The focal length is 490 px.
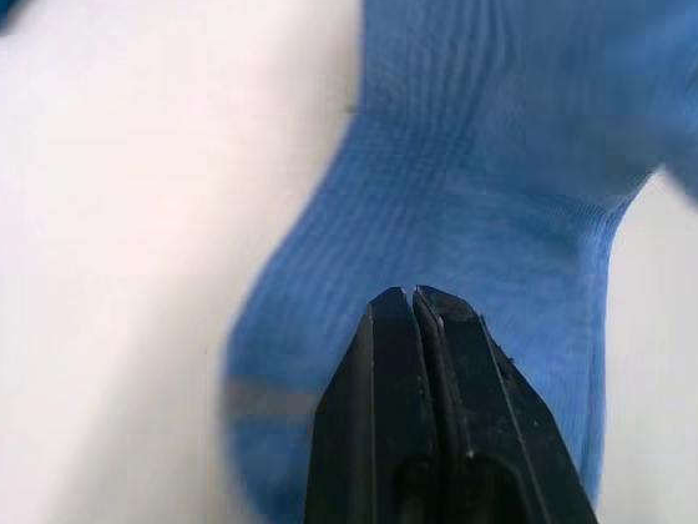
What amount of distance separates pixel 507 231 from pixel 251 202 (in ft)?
0.233

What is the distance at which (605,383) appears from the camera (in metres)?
0.115

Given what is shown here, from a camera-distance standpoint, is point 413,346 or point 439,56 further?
point 439,56

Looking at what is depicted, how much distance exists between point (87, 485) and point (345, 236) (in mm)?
80

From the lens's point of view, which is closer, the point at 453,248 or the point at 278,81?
the point at 453,248

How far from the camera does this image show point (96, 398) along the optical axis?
11.8 centimetres

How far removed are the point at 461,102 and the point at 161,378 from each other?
0.320 feet

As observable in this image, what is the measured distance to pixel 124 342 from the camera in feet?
0.406

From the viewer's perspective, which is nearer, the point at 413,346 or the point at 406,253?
the point at 413,346

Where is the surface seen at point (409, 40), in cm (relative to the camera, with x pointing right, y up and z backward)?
(1.4, 5.3, -11.7)

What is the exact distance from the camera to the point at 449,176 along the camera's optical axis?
12.7 cm

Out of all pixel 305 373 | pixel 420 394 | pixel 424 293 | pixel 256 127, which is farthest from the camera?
pixel 256 127

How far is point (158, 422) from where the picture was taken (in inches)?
4.45

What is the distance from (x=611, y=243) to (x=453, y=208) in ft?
0.146

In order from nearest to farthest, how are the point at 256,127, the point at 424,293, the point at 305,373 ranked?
the point at 424,293, the point at 305,373, the point at 256,127

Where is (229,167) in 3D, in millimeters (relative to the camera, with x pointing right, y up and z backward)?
(-36, 29, -151)

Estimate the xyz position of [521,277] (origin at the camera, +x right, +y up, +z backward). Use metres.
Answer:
(0.041, -0.004, -0.117)

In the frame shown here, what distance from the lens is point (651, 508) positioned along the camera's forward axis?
0.349 ft

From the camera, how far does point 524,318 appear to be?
114mm

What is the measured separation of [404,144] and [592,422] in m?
0.084

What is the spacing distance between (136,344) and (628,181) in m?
0.124

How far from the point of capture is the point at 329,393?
6.8 cm

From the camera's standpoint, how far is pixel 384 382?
65mm
